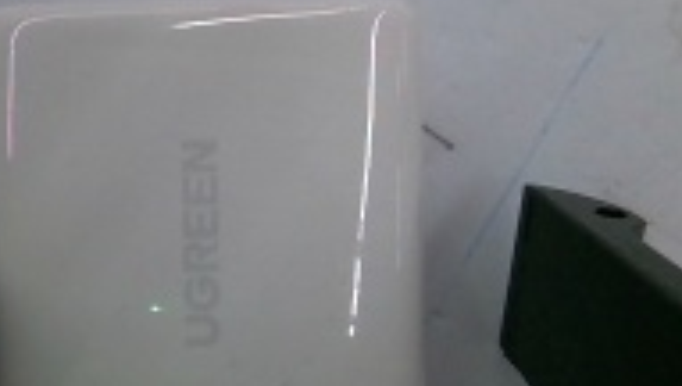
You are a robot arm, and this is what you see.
Judging by eye, the point at (362, 123) is 7.8 centimeters from the camera.
Judging by eye, the white UGREEN charger @ (205, 266) is 7.5 centimeters from the camera.
Judging by eye, the point at (283, 66) is 7.6 centimeters from the camera.
